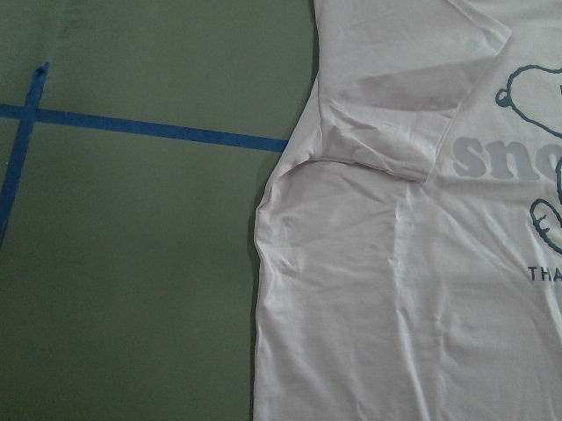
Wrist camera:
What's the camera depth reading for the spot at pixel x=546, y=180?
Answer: The spot at pixel x=546, y=180 sits 0.316 meters from the camera.
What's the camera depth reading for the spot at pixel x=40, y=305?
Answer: The spot at pixel x=40, y=305 sits 0.267 meters from the camera.
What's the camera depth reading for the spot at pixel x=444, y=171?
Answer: The spot at pixel x=444, y=171 sits 0.310 meters from the camera.
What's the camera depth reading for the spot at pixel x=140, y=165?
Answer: The spot at pixel x=140, y=165 sits 0.293 meters from the camera.
